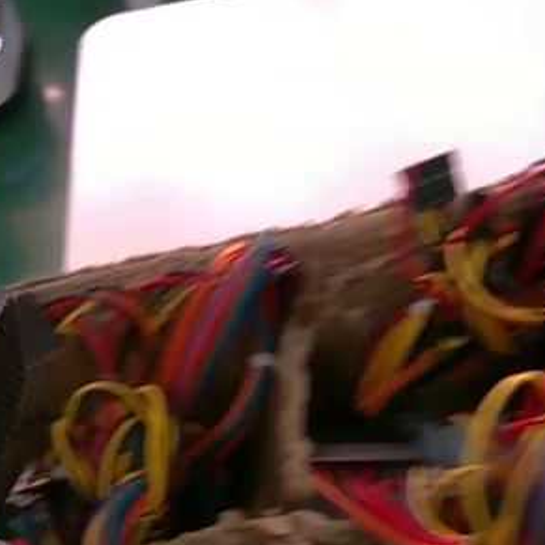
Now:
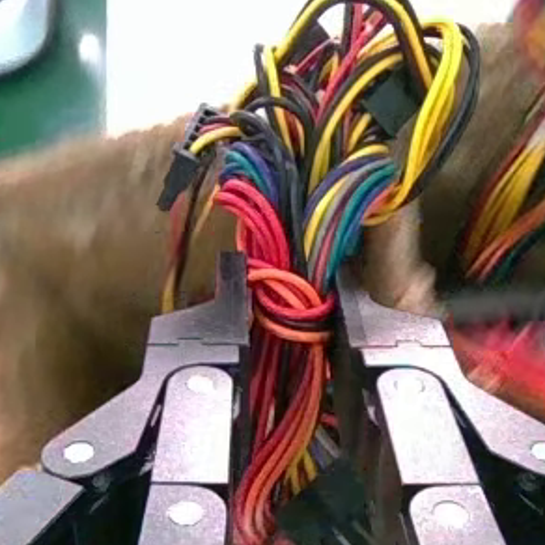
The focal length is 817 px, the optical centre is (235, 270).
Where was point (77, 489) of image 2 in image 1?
on the gripper
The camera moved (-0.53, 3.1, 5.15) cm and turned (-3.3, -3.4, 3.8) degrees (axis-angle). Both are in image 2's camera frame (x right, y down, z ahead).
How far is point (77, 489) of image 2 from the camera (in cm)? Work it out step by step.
In image 1: it moves with the camera, so can't triangulate
Depth ≈ 9.1 cm
